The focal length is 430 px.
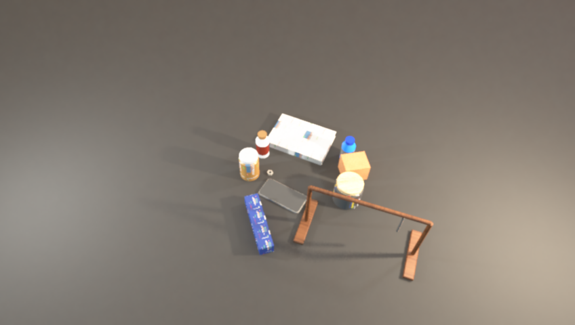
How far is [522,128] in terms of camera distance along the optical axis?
1.593 m

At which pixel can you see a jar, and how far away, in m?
(348, 188), 1.296 m

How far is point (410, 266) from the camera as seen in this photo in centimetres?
123.9

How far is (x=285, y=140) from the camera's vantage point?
149.4cm

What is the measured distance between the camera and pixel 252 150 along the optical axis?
4.452 feet

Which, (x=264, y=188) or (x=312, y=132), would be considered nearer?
(x=264, y=188)

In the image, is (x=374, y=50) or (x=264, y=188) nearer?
(x=264, y=188)

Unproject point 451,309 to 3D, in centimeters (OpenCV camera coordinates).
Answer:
(45.0, 40.3, 117.9)

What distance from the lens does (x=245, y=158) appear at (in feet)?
4.386

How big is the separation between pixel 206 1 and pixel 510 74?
138.5 centimetres

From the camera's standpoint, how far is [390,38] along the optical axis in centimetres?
189.8

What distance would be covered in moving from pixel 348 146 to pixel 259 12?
92.5 cm

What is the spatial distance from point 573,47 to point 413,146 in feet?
3.292

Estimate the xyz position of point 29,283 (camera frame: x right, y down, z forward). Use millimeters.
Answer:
(-715, 336, 1191)

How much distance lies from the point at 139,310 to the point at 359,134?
919 mm

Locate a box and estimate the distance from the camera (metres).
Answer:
(259, 224), 1.278 metres

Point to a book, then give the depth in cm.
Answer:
(301, 139), 149.9 cm

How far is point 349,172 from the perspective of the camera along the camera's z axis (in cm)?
133.1

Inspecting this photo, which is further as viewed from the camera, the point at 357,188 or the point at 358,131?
the point at 358,131

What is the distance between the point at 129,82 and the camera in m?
1.682
